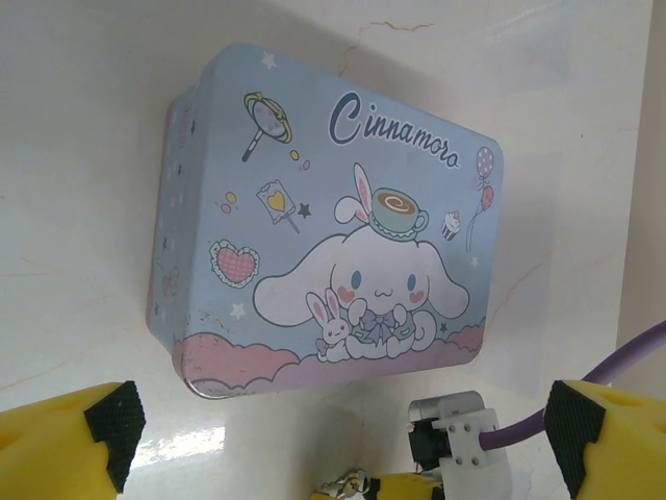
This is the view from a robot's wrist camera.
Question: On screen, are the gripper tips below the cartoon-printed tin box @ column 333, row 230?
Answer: yes

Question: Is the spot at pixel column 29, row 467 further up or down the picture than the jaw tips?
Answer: down

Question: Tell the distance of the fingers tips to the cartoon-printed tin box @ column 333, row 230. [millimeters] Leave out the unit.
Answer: 89

